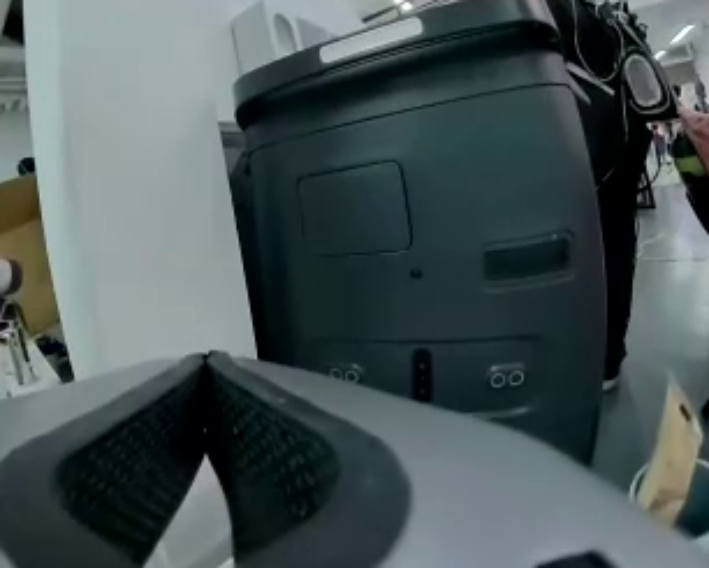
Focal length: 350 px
[request] What's the length of the vector from point column 408, row 293 to point column 253, row 383?
A) 16.9 inches
B) 7.9 inches
[reply] A
[request] How far does the camera sit from point column 392, row 144?
A) 18.0 inches
B) 10.0 inches
[reply] A
[request] whats closer to the camera point column 413, row 353 or point column 490, row 128
A) point column 413, row 353
B) point column 490, row 128
[reply] B
[request] is point column 253, row 383 behind point column 408, row 293 depth-wise
A) Yes
B) No
[reply] B
